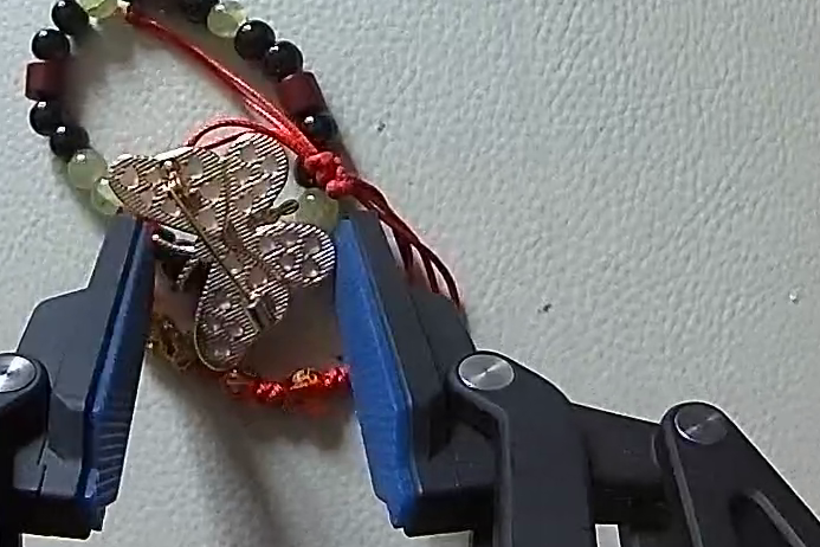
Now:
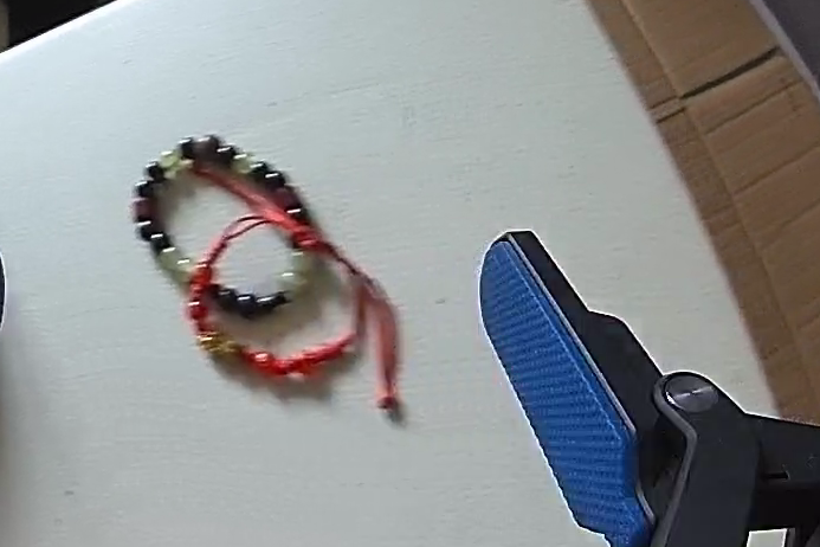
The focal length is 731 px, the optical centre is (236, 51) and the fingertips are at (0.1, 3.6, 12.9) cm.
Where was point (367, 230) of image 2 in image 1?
[432, 167]
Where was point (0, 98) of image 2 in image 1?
out of view
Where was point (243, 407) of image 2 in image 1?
[188, 436]
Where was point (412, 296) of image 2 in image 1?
[500, 294]
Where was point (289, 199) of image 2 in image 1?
[304, 96]
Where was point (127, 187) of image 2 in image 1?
[22, 35]
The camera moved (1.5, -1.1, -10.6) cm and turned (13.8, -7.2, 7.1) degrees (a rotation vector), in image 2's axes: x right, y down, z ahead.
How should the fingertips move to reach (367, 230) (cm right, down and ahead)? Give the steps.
Same point in image 1: (432, 167)
Lens distortion: small
Without the rotation = (432, 167) rotated by (-13.8, 7.2, -7.1) degrees = (579, 333)
Disparity in x = 579 - 367 = 212 px
Pixels from centre = 579 - 236 = 343 px
Depth = (focal length * move right - pixels from centre * move ahead) / disparity = (731 * 1.5 - 343 * (-10.6)) / 212 = (1096.5 - (-3635.8)) / 212 = 4732.3 / 212 = 22.3 cm
Right of the camera ~ 4.1 cm
Down from the camera ~ 5.7 cm
From the fingertips = (right, down, depth) - fingertips = (4.1, 5.7, 22.3) - (0.1, 3.6, 12.9) = (4.0, 2.1, 9.4) cm
Between the fingers? no
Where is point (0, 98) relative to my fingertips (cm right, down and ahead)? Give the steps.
Same point in image 1: out of view, so can't triangulate
Depth ~ 31.5 cm
Right of the camera ~ -10.6 cm
Down from the camera ~ 2.1 cm
From the fingertips = (right, down, depth) - fingertips = (-10.6, 2.1, 31.5) - (0.1, 3.6, 12.9) = (-10.7, -1.5, 18.6) cm
Between the fingers? no
